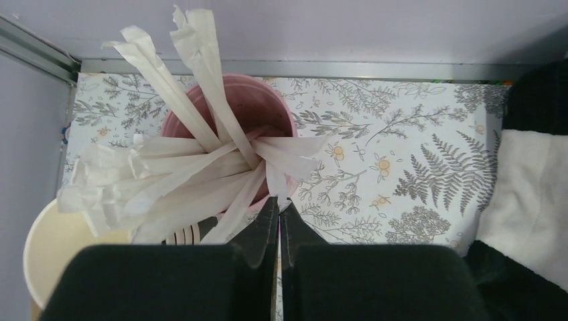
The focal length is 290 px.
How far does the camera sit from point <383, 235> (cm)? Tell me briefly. Roughly 34.1 cm.
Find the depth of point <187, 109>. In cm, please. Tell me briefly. Around 21.2 cm.
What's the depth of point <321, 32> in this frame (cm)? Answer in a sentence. I'd say 31.4 cm.
